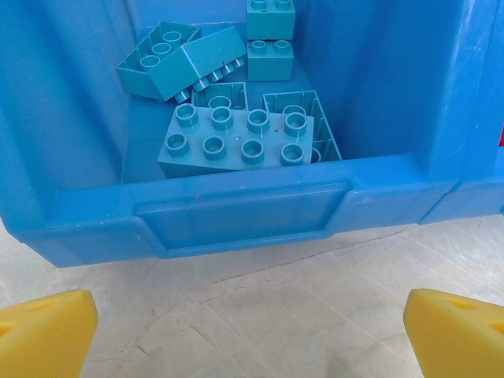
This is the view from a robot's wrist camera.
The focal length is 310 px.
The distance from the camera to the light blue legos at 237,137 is 5.2 inches.
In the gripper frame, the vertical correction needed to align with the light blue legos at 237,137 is 1.4 inches up.
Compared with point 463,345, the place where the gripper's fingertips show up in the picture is higher.
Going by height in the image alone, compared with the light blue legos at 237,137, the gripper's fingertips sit lower.
